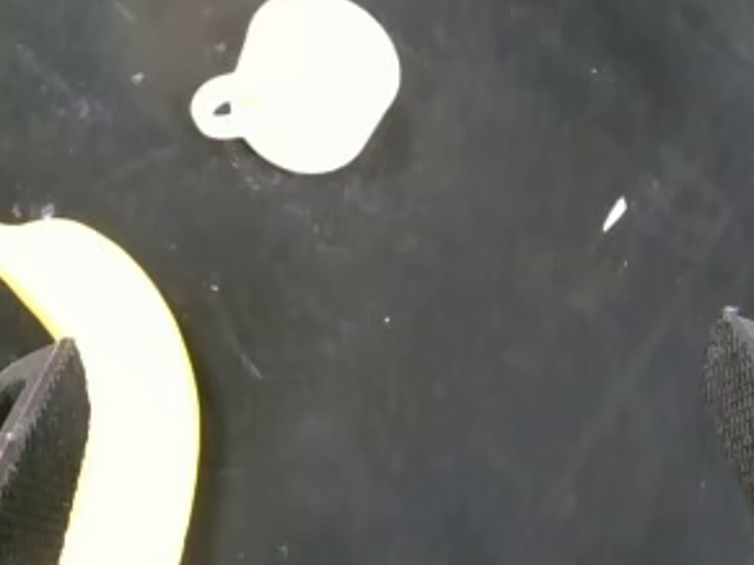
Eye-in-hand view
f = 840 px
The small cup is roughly 5.5 centimetres across.
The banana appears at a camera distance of 23.3 centimetres.
